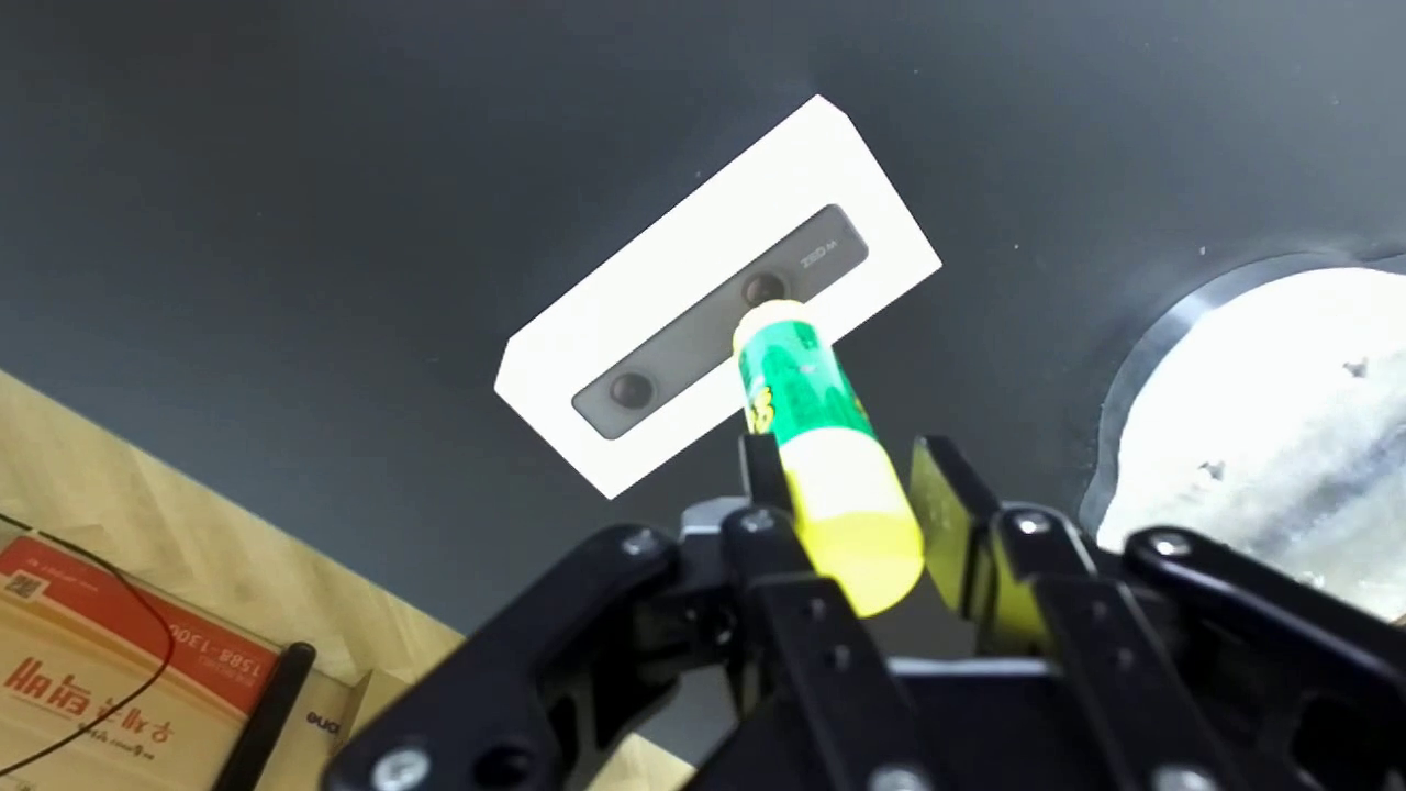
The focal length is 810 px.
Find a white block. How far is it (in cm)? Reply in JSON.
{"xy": [669, 274], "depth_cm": 28.8}
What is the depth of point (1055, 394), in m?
0.36
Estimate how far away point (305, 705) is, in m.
1.36
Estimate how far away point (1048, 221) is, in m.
0.33
